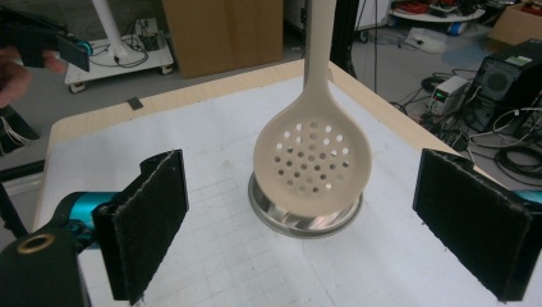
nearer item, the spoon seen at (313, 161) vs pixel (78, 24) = spoon seen at (313, 161)
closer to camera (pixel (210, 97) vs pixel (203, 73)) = pixel (210, 97)
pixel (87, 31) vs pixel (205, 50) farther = pixel (87, 31)
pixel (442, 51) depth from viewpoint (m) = 2.1
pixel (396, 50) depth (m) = 2.2
